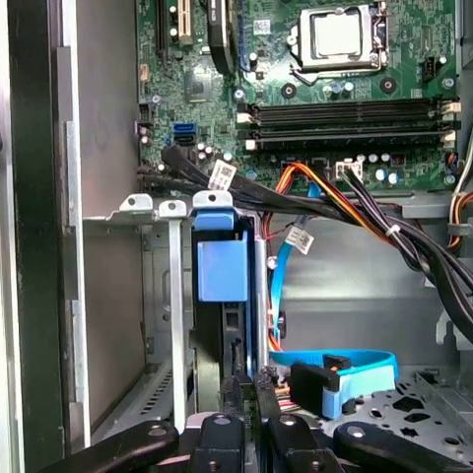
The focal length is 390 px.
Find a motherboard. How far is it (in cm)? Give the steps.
Location: (261, 86)
Edges: (139, 95), (456, 95)
Apparent size = 456 - 139 = 317 px
Physical size ≈ 24.3 cm
Distance = focal length × physical size / apparent size = 390 × 24.3 / 317 = 29.9 cm
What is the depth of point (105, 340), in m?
0.24
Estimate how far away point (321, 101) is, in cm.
29.9
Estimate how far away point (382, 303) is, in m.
0.32
